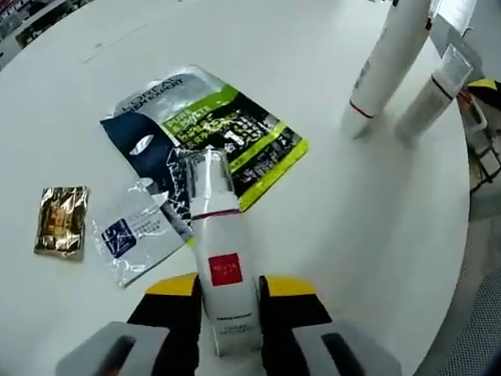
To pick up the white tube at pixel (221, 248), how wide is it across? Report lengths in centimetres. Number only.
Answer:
2.7
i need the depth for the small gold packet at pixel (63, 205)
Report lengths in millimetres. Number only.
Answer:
145
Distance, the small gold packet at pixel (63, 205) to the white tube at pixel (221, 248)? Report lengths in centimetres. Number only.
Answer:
14.4
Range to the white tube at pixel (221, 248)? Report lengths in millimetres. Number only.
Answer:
103
